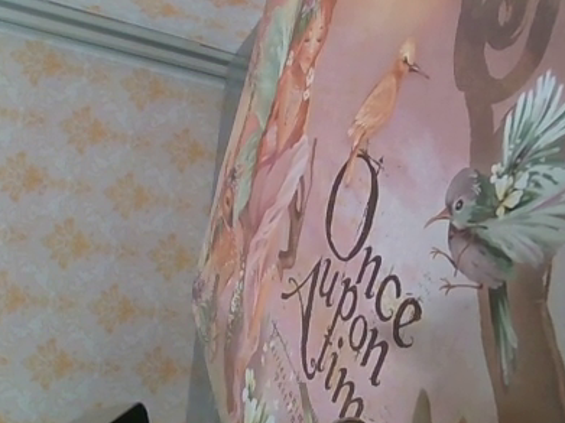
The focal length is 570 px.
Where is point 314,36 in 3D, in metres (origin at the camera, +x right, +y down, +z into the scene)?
(0.010, -0.054, 0.179)

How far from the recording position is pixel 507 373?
0.268 ft

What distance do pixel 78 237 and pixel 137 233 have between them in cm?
7.0

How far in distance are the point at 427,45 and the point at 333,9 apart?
5.9cm

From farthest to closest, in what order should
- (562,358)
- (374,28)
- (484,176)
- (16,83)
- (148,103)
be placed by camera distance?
(148,103)
(16,83)
(374,28)
(484,176)
(562,358)

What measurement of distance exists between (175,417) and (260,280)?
0.58 metres

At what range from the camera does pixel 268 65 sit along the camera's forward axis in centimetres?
22.1

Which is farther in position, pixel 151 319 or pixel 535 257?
pixel 151 319

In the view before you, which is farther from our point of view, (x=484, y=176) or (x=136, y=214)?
(x=136, y=214)

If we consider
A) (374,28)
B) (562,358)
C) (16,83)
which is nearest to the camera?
(562,358)

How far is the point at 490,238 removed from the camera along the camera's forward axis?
90 mm

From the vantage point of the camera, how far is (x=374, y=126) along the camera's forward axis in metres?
0.13

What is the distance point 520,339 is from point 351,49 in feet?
0.31

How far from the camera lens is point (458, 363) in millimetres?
93

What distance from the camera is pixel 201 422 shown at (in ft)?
1.91

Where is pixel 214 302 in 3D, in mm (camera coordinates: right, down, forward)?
(-29, 39, 241)

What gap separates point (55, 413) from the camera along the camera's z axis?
26.06 inches

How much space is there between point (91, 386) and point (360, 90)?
0.64 meters

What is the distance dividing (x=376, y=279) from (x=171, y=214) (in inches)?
25.26

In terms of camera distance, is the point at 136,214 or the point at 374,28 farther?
the point at 136,214

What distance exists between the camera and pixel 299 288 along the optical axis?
160mm

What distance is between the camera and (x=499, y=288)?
0.09 metres

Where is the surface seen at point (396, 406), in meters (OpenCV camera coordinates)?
(0.023, 0.039, 0.108)
